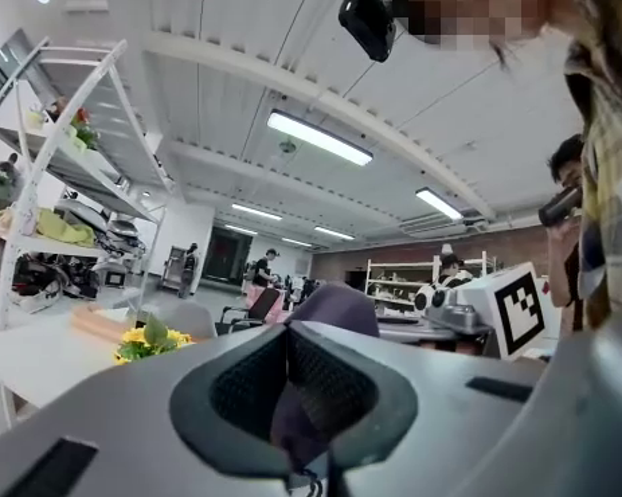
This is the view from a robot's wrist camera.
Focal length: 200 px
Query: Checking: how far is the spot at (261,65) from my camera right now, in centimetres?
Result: approximately 130.7 cm
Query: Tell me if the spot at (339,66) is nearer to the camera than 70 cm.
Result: no
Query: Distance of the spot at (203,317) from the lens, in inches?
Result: approximately 53.9 in
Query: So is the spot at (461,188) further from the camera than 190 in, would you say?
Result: no
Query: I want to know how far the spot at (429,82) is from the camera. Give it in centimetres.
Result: approximately 134.1 cm
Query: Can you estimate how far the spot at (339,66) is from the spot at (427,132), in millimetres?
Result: approximately 1245 mm
